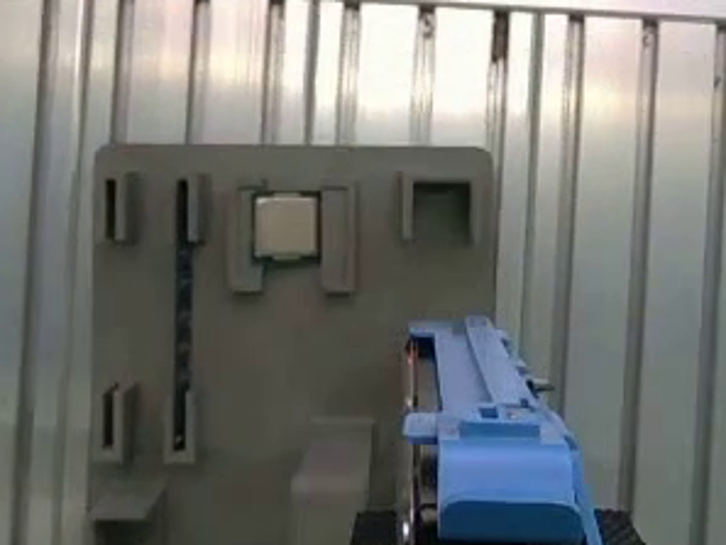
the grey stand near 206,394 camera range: 517 mm
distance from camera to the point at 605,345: 517 mm
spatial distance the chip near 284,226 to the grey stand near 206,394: 97 mm
